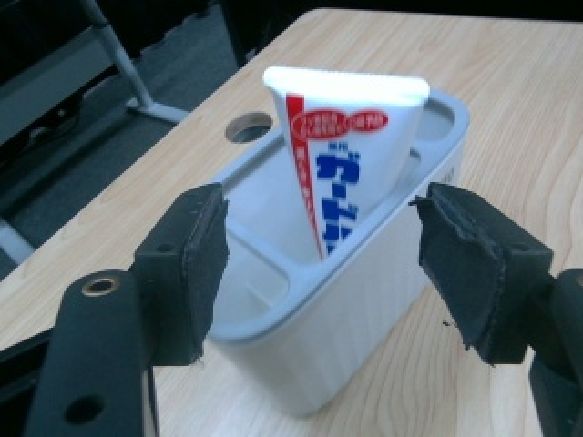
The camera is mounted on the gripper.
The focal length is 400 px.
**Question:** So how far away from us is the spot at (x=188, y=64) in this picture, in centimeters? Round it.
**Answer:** About 206 cm

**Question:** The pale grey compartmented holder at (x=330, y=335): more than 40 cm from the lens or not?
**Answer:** No

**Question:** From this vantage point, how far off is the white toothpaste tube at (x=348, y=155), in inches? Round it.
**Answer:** About 6 in

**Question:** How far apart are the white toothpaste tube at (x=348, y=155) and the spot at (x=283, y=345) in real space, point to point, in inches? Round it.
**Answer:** About 3 in

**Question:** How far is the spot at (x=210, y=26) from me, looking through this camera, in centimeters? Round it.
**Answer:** About 232 cm

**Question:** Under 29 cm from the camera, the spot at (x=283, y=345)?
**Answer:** Yes

